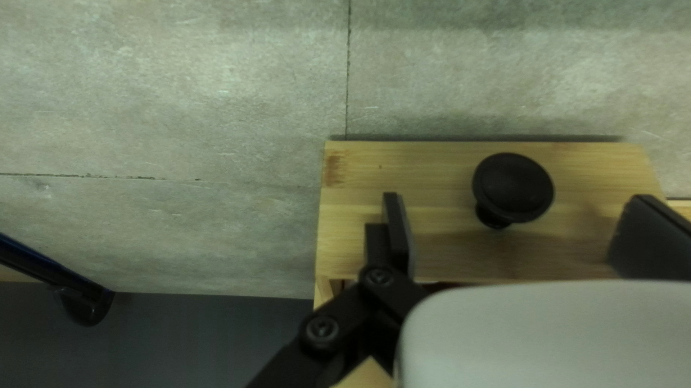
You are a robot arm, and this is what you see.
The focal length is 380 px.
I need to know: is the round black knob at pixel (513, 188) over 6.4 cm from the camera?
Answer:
Yes
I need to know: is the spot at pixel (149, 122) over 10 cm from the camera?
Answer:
Yes
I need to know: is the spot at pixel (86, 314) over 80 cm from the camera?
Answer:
No
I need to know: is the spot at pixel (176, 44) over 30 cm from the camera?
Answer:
No
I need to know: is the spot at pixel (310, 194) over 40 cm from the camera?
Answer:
No
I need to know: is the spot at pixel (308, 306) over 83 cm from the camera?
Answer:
No
